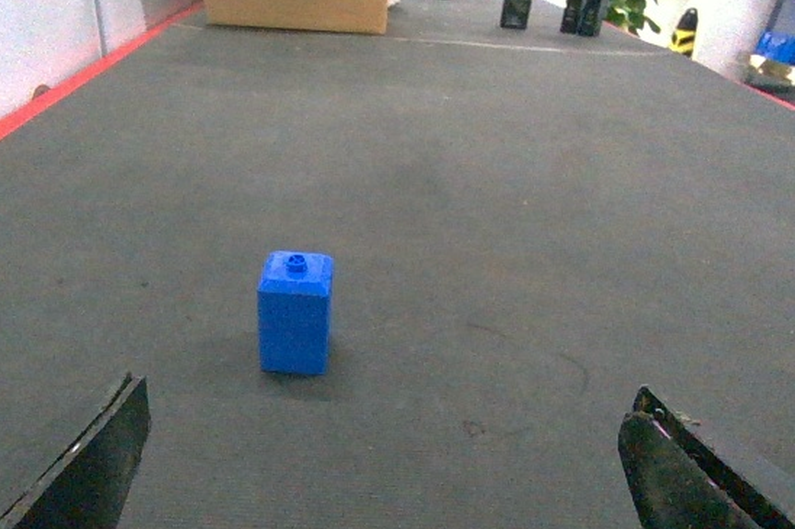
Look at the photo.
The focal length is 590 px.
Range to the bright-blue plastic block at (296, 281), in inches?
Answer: Looks like 14.5 inches.
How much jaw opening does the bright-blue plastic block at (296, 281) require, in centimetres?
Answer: Approximately 4.5 centimetres.
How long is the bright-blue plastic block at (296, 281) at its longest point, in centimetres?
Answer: I'd put the bright-blue plastic block at (296, 281) at 8.2 centimetres.
